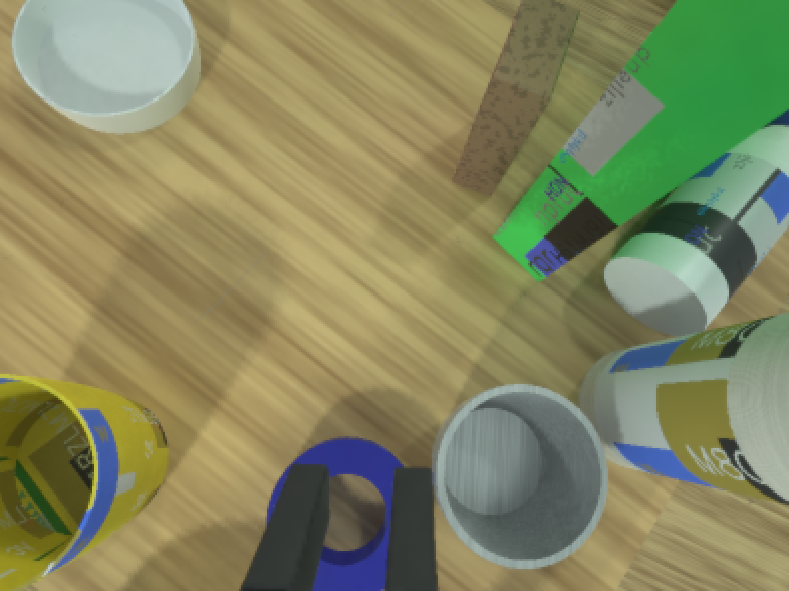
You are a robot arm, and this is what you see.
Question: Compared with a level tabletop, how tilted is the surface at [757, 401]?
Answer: 90°

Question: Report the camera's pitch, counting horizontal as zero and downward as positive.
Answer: 77°

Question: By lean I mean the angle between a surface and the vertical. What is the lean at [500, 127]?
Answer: 0°

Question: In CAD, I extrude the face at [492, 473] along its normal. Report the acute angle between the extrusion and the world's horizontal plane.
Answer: 90°

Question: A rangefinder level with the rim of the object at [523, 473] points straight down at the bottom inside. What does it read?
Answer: 42 mm

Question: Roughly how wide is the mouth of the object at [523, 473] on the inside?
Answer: 55 mm

